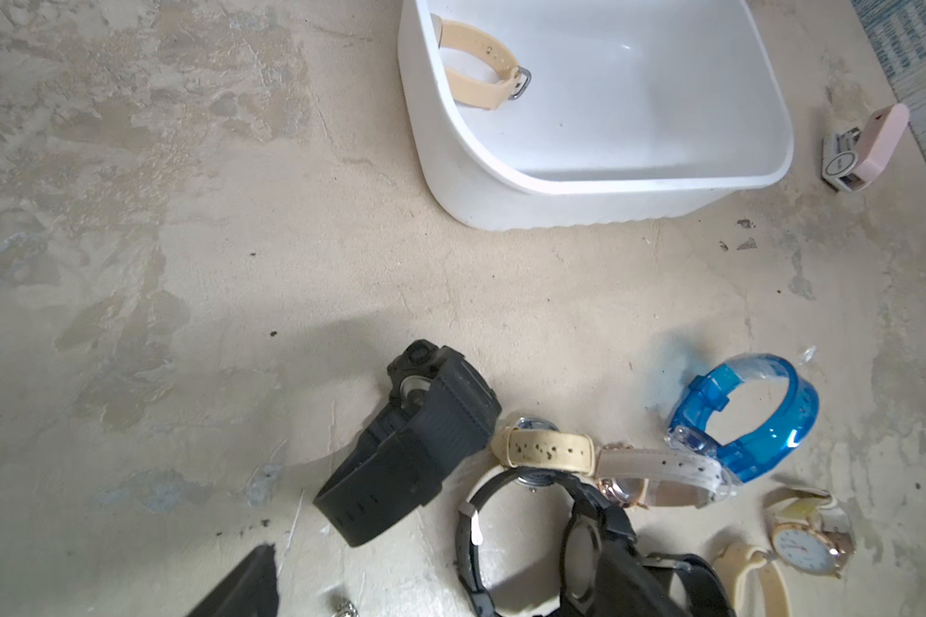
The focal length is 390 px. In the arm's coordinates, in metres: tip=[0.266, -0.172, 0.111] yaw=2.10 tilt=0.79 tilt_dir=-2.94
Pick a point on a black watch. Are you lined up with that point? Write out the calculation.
Black watch: at (412, 447)
Going straight down, the gripper lands at: (406, 533)
Error right in the picture: about 0.000 m
Error up in the picture: about 0.024 m
Picture right, in the arm's axes = (cos(yaw), sin(yaw)) = (cos(2.10), sin(2.10)) = (-0.505, 0.863)
Picture up, in the arm's axes = (-sin(yaw), cos(yaw)) = (-0.863, -0.505)
Move = error right * picture right + error up * picture up = 0.000 * (-0.505, 0.863) + 0.024 * (-0.863, -0.505) = (-0.021, -0.012) m
Target = tip + move = (0.266, -0.172) + (-0.021, -0.012) = (0.245, -0.184) m
Distance to move = sqrt((-0.021)^2 + (-0.012)^2) = 0.024 m
Lined up (within 0.02 m)? 0.024 >= 0.02, so no
